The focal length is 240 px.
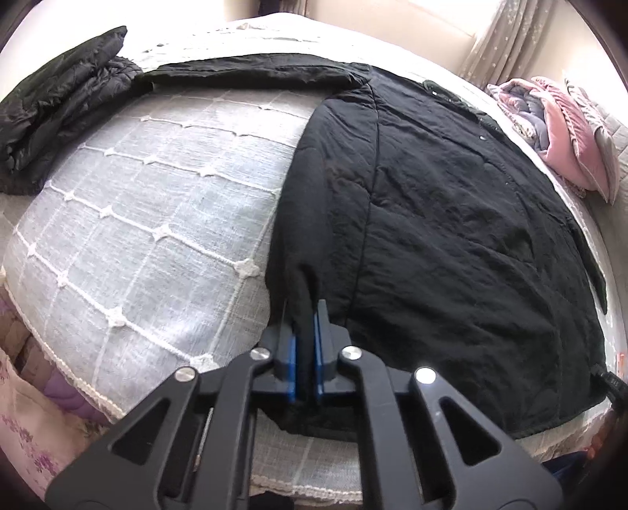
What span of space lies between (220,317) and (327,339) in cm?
8.2

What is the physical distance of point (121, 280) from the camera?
0.136 m

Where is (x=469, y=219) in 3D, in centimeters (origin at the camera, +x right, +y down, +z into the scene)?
(16.4, -2.9, 19.9)

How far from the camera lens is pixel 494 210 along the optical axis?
21.6 cm

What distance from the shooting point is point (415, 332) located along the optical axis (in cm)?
13.3

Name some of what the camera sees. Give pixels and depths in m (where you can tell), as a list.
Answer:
- large black coat (451, 220): 0.193 m
- grey bedspread (157, 204): 0.173 m
- folded dark jacket (59, 102)

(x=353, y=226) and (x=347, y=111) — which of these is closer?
(x=353, y=226)

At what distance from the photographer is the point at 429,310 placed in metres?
0.142

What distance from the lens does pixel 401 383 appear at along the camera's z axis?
0.219ft

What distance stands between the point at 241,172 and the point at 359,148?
114 millimetres

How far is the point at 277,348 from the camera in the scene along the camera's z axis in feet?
0.266

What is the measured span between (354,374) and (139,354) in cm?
13.1

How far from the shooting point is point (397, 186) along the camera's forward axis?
0.200m

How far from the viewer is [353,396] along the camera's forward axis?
67 millimetres

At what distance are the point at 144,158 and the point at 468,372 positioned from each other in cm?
33.7

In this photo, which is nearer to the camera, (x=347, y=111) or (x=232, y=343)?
(x=232, y=343)

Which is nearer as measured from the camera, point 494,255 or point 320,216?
point 320,216

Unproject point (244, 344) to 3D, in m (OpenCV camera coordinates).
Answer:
(-0.036, 0.058, 0.135)
